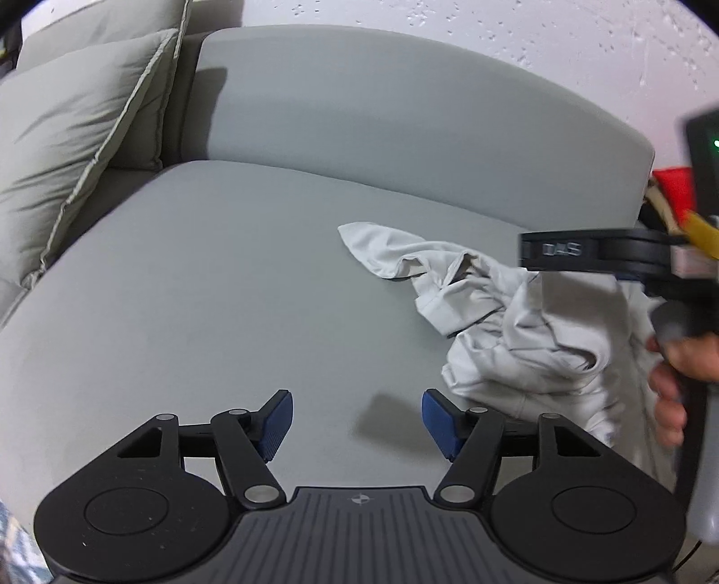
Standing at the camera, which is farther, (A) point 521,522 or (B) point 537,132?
(B) point 537,132

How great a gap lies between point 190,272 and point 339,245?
0.673 ft

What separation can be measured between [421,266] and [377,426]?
20.9cm

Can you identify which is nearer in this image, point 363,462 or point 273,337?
point 363,462

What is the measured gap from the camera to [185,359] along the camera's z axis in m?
0.318

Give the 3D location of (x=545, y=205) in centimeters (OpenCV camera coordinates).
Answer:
(30.5, -19.3, 49.4)

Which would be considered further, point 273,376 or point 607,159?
point 607,159

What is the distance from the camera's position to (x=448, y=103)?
45.2 cm

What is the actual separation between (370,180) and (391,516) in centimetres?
54.9

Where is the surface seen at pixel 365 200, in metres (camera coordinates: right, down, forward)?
(-0.002, -0.194, 0.529)

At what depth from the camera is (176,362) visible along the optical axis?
31.4cm

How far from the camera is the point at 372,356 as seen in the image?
34.8 centimetres

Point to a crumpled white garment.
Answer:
[517, 333]

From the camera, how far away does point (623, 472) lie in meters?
0.056

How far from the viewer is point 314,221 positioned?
0.482 meters

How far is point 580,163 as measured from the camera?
446 mm

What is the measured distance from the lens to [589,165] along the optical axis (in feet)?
1.453

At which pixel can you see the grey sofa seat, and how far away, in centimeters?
(202, 292), 37.6 centimeters

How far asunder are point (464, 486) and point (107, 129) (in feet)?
2.022
